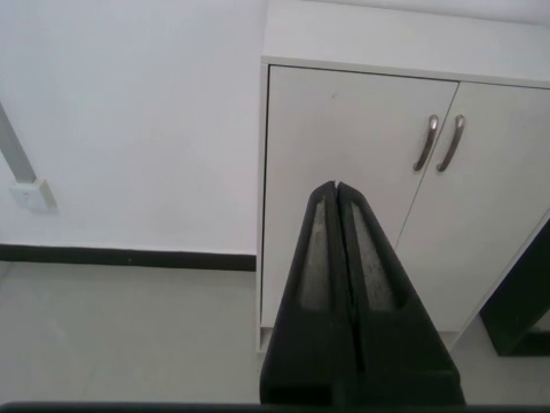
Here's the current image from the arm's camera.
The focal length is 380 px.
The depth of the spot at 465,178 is 40.4 centimetres.
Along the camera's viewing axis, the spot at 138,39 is 51.4 centimetres out.
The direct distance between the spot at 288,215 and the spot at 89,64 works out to 35.5 centimetres.
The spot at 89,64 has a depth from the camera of 53.9 centimetres.
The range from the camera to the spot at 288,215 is 43.4 centimetres.
